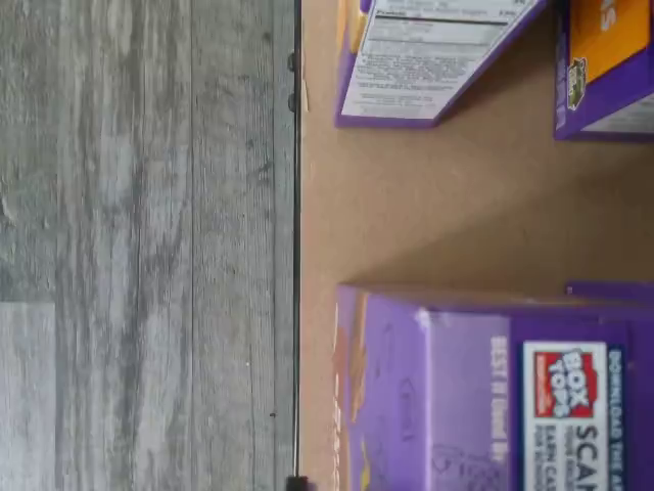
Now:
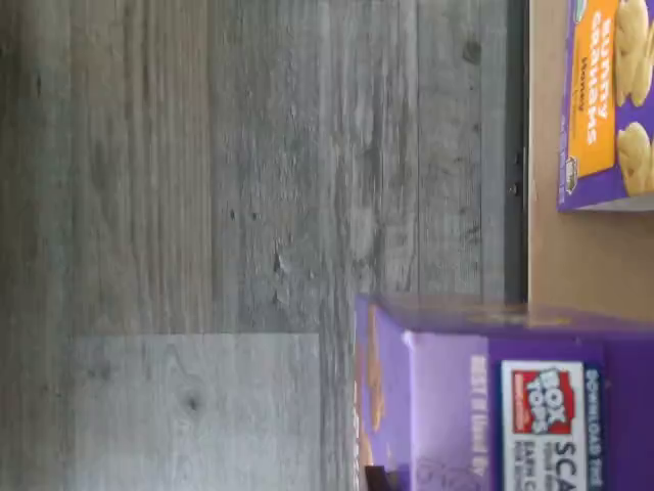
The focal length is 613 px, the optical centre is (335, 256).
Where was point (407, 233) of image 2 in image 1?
[177, 171]
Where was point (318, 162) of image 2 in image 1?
[57, 74]
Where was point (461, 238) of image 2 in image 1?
[248, 179]
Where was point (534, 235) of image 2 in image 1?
[306, 159]
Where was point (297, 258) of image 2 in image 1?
[27, 201]
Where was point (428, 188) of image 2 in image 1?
[205, 113]
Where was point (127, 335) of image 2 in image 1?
out of view
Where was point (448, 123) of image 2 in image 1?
[230, 29]
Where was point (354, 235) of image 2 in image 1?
[105, 172]
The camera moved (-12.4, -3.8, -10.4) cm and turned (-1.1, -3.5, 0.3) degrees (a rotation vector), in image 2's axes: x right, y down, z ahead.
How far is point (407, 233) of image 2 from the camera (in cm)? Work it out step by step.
In image 1: (177, 171)
Lens distortion: small
With the camera's turn undone = (177, 171) rotated by (1.1, 3.5, -0.3) degrees = (216, 161)
Shift in x = 216 − 407 = -191 px
Pixels from centre = 216 − 335 = -119 px
Depth = (focal length × move right − pixels from centre × move ahead) ÷ shift = (613 × (-12.4) − (-119) × (-10.4)) ÷ (-191) = (-7601.2 − 1237.6) ÷ (-191) = -8838.8 ÷ (-191) = 46.3 cm
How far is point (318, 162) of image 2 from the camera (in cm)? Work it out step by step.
In image 1: (57, 74)
Lens distortion: small
With the camera's turn undone = (57, 74) rotated by (1.1, 3.5, -0.3) degrees = (99, 67)
Shift in x = 99 − 318 = -219 px
Pixels from centre = 99 − 335 = -236 px
Depth = (focal length × move right − pixels from centre × move ahead) ÷ shift = (613 × (-12.4) − (-236) × (-10.4)) ÷ (-219) = (-7601.2 − 2454.4) ÷ (-219) = -10055.6 ÷ (-219) = 45.9 cm
